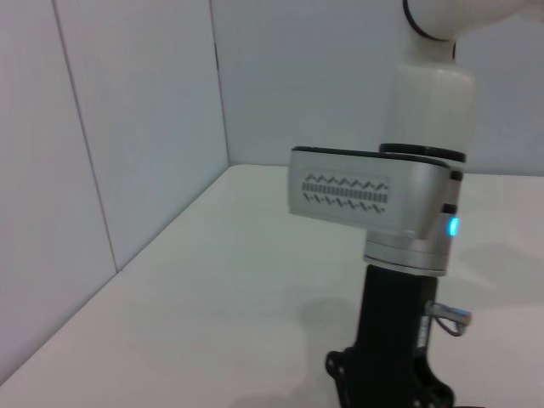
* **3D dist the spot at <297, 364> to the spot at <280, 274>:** 15.9 cm.
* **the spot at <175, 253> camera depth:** 71.3 cm.
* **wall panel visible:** Yes.
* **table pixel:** <213, 281>
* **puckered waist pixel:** No puckered waist in view.
